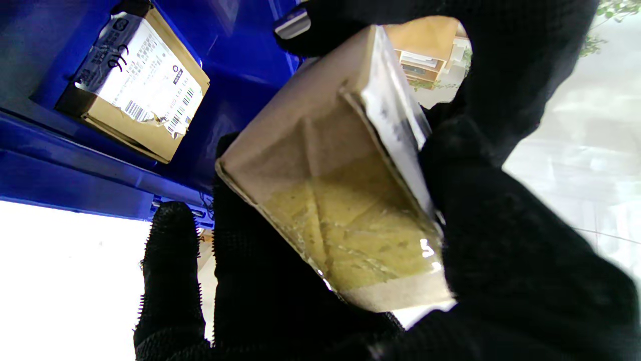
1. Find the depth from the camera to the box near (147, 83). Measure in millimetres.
about 246mm
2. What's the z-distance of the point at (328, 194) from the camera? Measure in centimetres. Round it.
about 8cm
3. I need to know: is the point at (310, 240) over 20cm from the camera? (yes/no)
no
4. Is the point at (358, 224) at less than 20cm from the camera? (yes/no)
yes
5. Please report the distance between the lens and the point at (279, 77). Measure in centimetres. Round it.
about 32cm
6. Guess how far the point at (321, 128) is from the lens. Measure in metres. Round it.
about 0.07m
